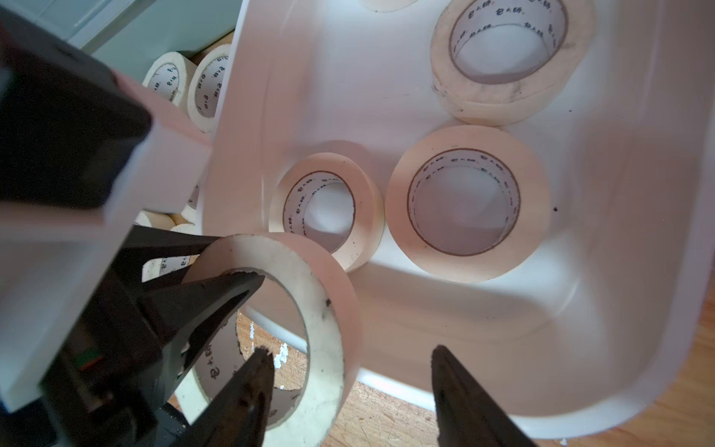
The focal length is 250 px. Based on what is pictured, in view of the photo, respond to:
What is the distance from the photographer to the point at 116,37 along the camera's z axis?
0.334 m

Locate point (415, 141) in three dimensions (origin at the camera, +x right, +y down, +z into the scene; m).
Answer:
(0.063, -0.071, 0.246)

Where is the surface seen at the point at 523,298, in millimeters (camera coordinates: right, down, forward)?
(148, 64, 213)

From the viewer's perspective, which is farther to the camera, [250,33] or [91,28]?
[91,28]

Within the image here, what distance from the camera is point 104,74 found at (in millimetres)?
66

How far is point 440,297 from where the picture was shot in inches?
9.26

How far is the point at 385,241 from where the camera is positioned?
251 millimetres

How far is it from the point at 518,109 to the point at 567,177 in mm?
67

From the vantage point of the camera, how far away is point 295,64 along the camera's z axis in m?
0.292

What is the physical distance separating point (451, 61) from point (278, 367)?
31.3 cm

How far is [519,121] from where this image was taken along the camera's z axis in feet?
0.688

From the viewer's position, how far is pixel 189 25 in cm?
33.6

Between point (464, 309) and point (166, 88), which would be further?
point (166, 88)

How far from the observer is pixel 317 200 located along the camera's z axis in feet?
0.845

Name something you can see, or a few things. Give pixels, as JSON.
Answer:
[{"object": "cream masking-tape roll", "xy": [288, 254]}]

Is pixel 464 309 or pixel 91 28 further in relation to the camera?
pixel 91 28

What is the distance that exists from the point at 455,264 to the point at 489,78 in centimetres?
15.4

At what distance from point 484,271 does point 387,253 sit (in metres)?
0.095
